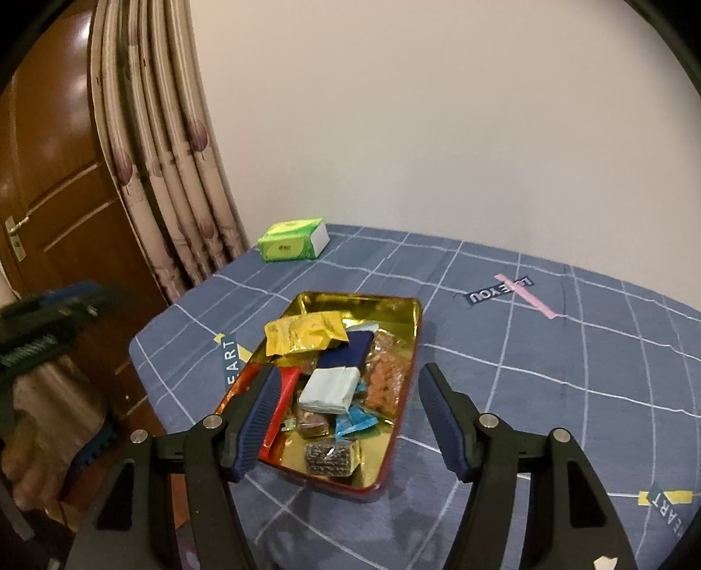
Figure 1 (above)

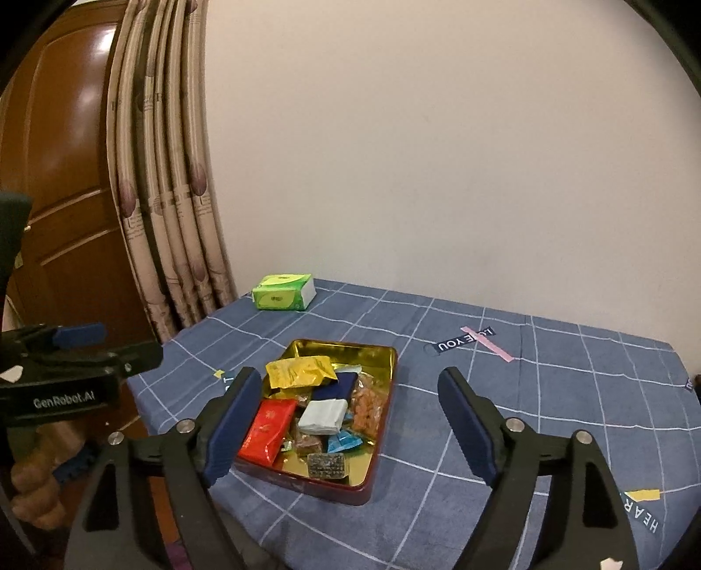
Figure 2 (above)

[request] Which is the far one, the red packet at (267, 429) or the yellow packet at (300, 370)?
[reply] yellow packet
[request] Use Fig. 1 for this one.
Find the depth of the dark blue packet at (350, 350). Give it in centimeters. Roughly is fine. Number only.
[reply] 29
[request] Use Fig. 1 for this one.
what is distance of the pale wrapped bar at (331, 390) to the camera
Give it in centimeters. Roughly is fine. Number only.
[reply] 25
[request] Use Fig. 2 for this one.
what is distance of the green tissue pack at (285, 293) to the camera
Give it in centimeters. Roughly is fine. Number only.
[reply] 62
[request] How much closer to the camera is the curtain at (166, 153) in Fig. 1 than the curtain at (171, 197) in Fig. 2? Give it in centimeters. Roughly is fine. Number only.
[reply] 12
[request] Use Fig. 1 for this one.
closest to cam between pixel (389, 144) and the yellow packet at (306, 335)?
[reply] yellow packet at (306, 335)
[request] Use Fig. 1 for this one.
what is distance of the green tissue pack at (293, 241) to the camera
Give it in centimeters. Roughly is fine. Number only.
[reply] 55
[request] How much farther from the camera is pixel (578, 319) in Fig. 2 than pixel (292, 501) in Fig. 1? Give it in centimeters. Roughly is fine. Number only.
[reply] 25
